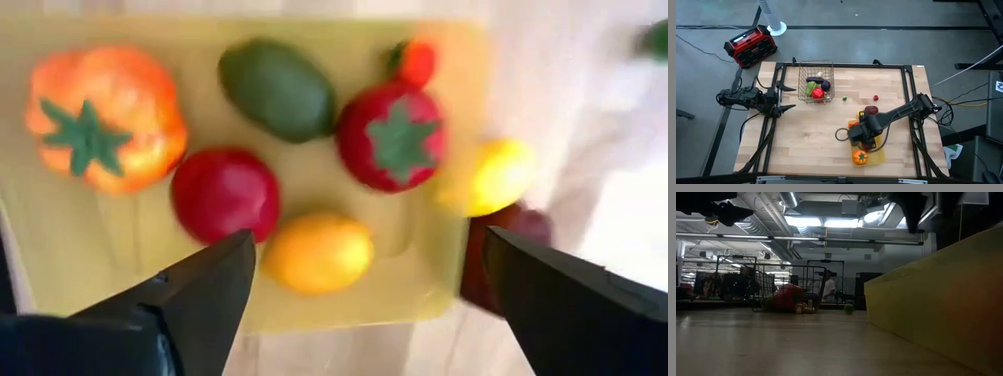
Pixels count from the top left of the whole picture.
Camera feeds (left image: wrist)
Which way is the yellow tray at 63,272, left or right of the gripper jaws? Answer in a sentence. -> With the gripper as reference, the yellow tray at 63,272 sits to the left.
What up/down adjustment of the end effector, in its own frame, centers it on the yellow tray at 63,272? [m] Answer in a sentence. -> In the wrist camera image, the vertical offset of the yellow tray at 63,272 from the gripper's pointing line is 0.074 m down.
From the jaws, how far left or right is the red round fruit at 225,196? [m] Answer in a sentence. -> The left/right displacement of the red round fruit at 225,196 relative to the tool tip is 0.072 m left.
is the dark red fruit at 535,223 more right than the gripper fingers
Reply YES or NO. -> YES
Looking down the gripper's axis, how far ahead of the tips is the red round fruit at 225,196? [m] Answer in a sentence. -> The approach depth from the fingertips to the red round fruit at 225,196 is about 0.083 m.
